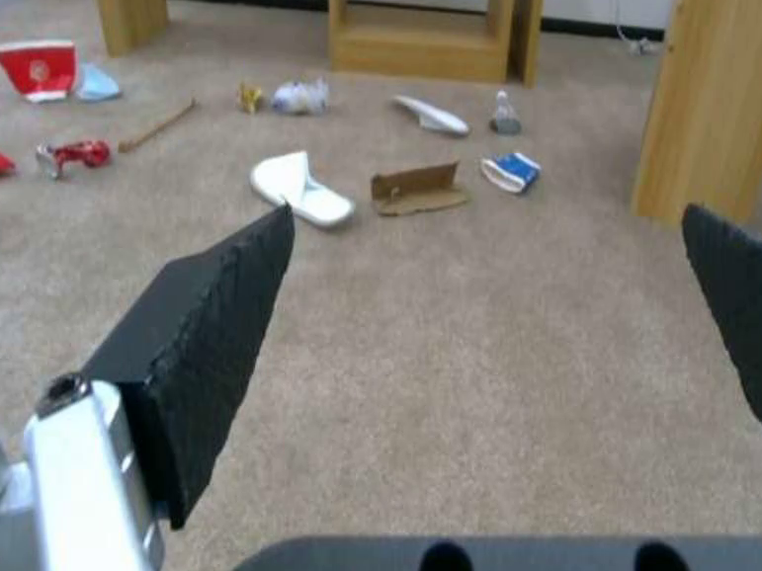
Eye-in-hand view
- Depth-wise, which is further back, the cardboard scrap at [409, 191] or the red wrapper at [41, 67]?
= red wrapper
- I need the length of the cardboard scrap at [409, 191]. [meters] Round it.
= 0.20
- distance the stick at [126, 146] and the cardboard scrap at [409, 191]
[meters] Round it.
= 0.66
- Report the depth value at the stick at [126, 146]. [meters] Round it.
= 1.07
